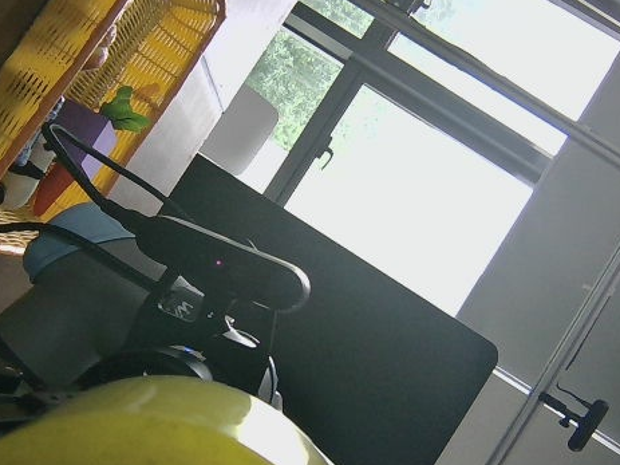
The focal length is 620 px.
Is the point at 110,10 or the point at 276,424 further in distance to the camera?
the point at 110,10

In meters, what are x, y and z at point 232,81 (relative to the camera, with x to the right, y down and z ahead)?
(-0.165, -0.321, 1.331)

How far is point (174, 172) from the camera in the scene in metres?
1.334

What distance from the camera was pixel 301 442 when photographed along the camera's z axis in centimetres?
15.6

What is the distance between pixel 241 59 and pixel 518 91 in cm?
62.5

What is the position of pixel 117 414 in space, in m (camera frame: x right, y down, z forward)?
(-0.042, 0.039, 0.132)

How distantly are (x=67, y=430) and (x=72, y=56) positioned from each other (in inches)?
19.84

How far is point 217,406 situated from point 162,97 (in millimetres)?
747

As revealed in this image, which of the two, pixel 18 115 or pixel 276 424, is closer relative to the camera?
pixel 276 424

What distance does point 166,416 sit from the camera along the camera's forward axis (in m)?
0.134

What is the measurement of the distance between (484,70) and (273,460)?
1.423m

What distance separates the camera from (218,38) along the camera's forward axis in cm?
110.6

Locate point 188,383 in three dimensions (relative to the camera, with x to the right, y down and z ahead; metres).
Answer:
(-0.031, 0.039, 0.157)

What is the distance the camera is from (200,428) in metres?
0.133

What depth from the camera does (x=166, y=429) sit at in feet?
0.430

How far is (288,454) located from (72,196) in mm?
747

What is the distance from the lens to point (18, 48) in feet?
1.894

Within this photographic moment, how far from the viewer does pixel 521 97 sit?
1.429 m

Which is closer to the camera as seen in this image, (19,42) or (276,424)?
(276,424)

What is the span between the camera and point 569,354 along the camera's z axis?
53.04 inches

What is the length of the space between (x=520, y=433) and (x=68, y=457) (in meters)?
1.351
